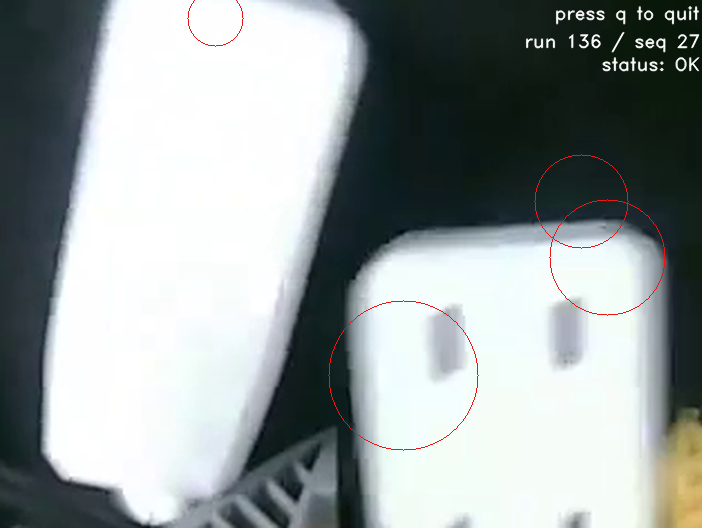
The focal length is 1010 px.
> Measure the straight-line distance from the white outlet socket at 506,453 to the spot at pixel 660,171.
0.037 metres
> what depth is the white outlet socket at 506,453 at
0.101 metres
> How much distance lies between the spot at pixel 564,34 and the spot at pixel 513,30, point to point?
0.006 metres
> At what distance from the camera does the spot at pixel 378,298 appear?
0.099 metres
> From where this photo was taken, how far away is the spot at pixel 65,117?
0.116 metres
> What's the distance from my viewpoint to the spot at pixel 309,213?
0.092 metres
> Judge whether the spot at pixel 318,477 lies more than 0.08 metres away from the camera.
yes
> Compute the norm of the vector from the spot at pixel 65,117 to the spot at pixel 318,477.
0.049 metres
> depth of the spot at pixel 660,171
0.113 metres
